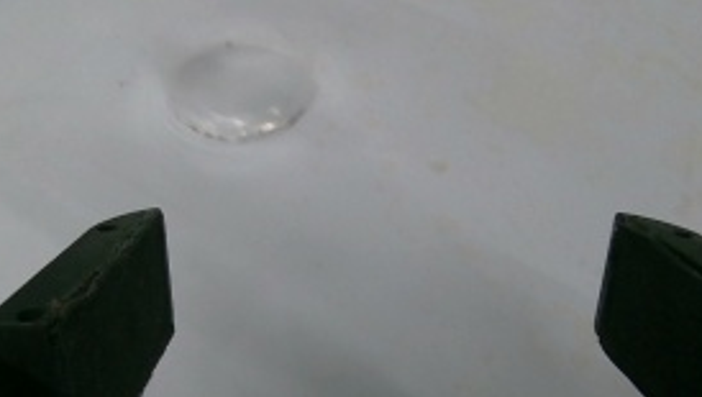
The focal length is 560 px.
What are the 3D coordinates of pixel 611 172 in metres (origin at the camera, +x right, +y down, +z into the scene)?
(0.081, -0.008, 0.176)

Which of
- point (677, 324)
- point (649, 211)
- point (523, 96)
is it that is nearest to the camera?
point (677, 324)

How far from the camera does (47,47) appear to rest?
0.198m

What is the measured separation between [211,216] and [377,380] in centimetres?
6.6

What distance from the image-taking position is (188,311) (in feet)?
0.467

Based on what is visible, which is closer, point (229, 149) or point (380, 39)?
point (229, 149)

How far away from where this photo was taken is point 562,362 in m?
0.139

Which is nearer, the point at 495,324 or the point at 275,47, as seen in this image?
the point at 495,324

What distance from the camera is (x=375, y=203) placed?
165 millimetres

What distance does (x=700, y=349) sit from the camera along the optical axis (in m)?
0.071

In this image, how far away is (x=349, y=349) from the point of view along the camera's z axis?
138mm

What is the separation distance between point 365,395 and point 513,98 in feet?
0.375

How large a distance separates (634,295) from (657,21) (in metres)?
0.180

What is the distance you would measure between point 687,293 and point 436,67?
0.141 m

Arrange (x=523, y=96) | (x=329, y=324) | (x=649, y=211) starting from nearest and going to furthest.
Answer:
(x=329, y=324) < (x=649, y=211) < (x=523, y=96)

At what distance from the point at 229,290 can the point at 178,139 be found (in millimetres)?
57

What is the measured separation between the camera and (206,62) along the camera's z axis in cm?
19.5

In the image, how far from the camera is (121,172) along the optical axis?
0.548 ft

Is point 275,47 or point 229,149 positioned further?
point 275,47

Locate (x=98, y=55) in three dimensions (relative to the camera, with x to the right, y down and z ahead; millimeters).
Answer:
(-90, -51, 197)

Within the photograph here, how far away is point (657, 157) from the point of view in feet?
0.592

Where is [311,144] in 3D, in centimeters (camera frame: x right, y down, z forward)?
(-1.3, -1.7, 17.7)

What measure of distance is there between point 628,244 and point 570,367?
0.219ft
